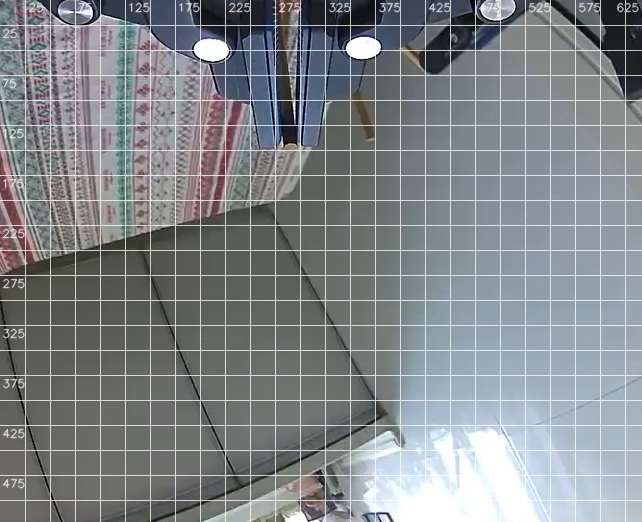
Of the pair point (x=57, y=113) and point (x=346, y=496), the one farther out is point (x=346, y=496).
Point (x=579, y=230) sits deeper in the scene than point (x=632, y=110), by 0.212 m.
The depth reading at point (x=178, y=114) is 0.498 m.
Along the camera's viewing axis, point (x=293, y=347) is 1.092 m out.
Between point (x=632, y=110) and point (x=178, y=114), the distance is 0.512 m.
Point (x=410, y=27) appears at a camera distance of 0.074 m.
